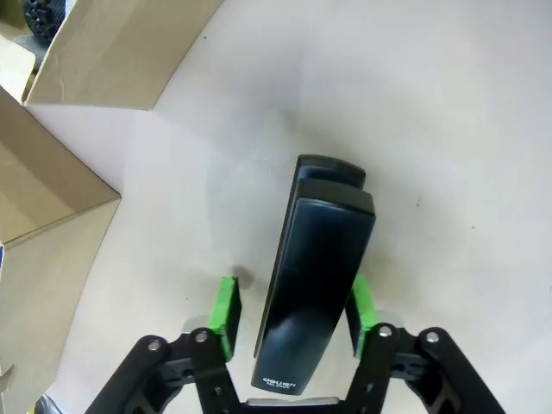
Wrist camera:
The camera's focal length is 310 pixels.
Operator: Could you estimate how far the black stapler at (319, 250) is from the camera?
a) 6.3 cm b) 10.2 cm
Robot: b) 10.2 cm
Operator: Which of these is closer to the viewer: the spot at (121, 327) or the spot at (519, 134)?
a) the spot at (121, 327) b) the spot at (519, 134)
Robot: b) the spot at (519, 134)
Operator: Which is nearer to the camera, would you say: the spot at (117, 36) or the spot at (420, 219)?
a) the spot at (420, 219) b) the spot at (117, 36)
Robot: b) the spot at (117, 36)
Operator: From where this photo was taken, how far away is the spot at (504, 165)?
a) 3.9 cm b) 7.3 cm c) 2.1 cm d) 13.5 cm
Robot: d) 13.5 cm
